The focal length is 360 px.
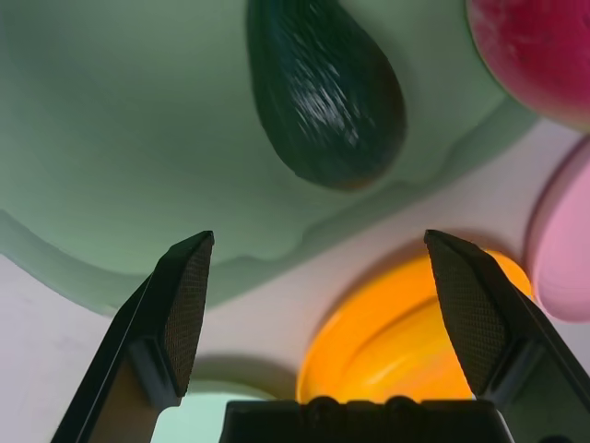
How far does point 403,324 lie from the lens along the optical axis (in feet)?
0.85

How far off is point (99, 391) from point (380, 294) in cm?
20.0

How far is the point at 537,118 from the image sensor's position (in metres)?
0.21

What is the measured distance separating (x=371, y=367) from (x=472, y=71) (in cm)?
20.4

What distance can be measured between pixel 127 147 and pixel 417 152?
15.3 cm

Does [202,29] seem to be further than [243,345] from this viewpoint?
No

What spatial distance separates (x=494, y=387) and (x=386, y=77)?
0.386 feet

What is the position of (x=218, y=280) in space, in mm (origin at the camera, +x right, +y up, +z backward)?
(-42, -34, -212)

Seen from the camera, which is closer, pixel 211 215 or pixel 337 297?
pixel 211 215

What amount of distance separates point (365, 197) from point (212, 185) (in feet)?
0.29

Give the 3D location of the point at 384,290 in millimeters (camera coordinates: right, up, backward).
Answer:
(63, -46, -241)

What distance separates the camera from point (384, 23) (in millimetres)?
172

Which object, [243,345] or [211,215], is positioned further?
[243,345]

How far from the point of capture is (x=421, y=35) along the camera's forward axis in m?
0.18

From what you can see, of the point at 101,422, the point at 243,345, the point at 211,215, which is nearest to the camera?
the point at 101,422

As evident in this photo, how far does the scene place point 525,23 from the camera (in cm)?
16.1

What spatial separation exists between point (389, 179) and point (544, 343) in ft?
0.47

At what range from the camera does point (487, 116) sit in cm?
20.7

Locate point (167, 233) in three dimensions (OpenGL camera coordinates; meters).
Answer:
(-0.065, -0.006, -0.191)

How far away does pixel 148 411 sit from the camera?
8.3 centimetres

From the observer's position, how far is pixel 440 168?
215 millimetres

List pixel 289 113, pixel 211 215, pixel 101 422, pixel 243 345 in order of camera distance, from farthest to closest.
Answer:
pixel 243 345, pixel 211 215, pixel 289 113, pixel 101 422

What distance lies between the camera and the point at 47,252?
7.10 inches
